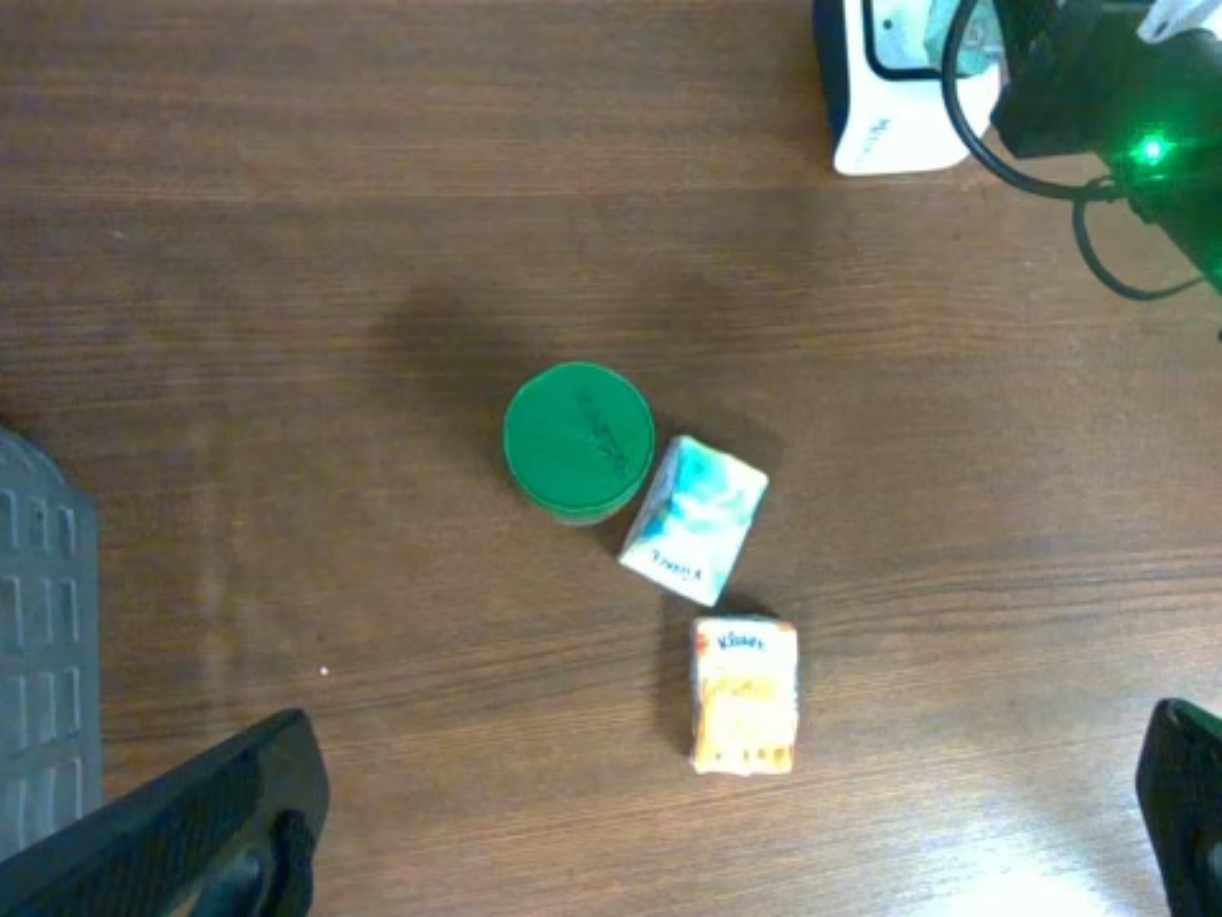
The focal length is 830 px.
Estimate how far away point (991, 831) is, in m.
0.457
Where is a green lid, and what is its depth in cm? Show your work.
Location: (579, 431)
Edge pixels: (579, 362), (579, 518)
Span in pixels = 518 - 362 = 156 px
Actual span ≈ 6.9 cm
Distance = focal length × actual span / span in pixels = 830 × 6.9 / 156 = 36.7 cm
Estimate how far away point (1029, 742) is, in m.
0.470
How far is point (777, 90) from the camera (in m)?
0.501
